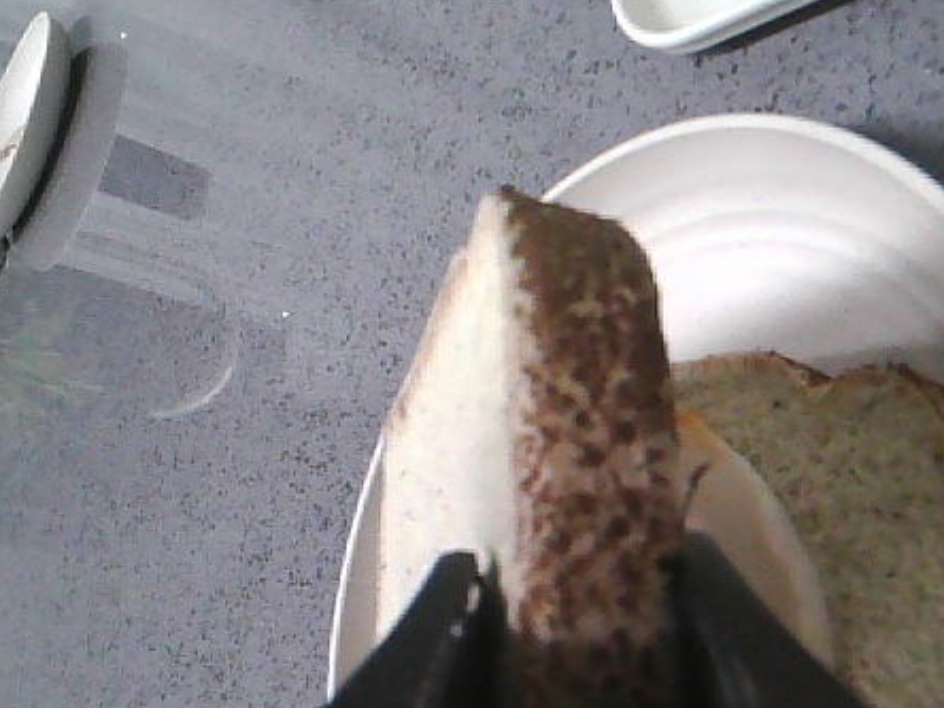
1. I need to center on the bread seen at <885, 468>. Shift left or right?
Right
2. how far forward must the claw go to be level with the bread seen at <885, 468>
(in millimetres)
About 43 mm
